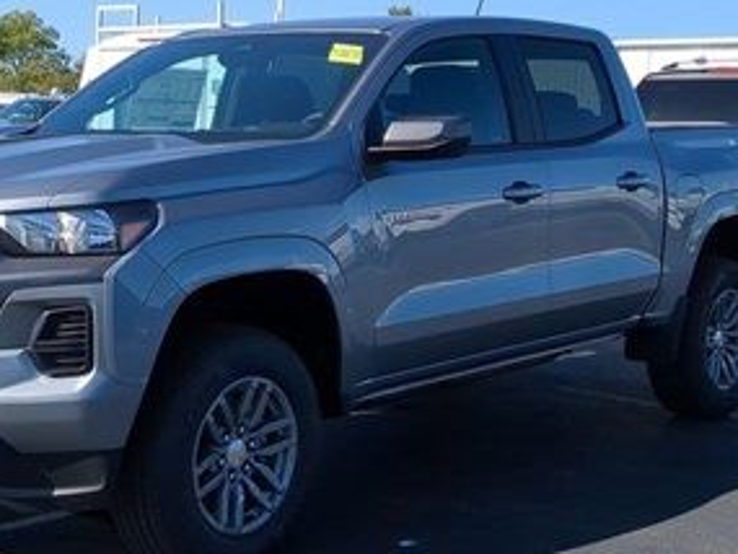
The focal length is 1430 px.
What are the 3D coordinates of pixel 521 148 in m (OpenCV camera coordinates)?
(0.67, -0.57, 6.33)

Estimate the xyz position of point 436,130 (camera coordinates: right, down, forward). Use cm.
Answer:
(25, -54, 526)

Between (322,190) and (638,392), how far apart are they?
13.7 ft

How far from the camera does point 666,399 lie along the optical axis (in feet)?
25.9

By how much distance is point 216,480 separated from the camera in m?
4.92

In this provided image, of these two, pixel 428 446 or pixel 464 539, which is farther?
pixel 428 446

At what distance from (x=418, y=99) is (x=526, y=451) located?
6.84 ft

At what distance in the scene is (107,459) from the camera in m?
4.52

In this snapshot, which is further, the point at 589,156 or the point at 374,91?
the point at 589,156

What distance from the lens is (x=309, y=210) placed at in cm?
511

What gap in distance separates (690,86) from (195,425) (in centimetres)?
938

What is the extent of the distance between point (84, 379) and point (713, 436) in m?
4.20

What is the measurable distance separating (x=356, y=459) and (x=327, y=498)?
2.43 feet

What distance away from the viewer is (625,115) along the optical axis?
714cm

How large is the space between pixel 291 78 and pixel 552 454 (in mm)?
2447

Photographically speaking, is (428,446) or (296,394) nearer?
(296,394)

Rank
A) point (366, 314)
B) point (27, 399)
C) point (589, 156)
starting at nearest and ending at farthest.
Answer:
point (27, 399)
point (366, 314)
point (589, 156)

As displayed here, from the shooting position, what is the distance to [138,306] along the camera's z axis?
14.7 ft

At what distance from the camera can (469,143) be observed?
19.5 feet

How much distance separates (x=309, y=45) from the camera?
597 centimetres

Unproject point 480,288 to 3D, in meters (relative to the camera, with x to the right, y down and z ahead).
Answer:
(0.46, 0.05, 5.98)

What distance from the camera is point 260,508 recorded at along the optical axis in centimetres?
510

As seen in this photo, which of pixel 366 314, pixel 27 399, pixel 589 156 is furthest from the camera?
pixel 589 156
